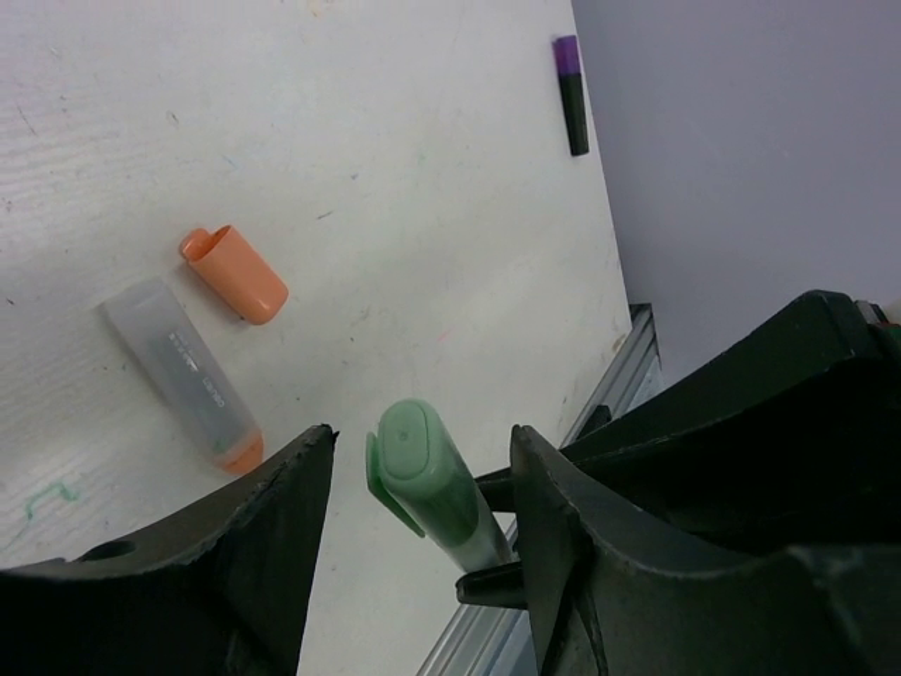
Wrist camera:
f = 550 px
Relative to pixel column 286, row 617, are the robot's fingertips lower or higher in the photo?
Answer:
higher
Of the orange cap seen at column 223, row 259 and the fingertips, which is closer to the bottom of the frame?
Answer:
the fingertips
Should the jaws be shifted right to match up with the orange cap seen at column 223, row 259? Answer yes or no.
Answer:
no
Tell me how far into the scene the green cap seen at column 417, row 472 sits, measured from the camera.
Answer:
about 0.112 meters
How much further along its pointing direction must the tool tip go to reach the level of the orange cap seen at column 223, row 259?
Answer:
about 0.090 meters
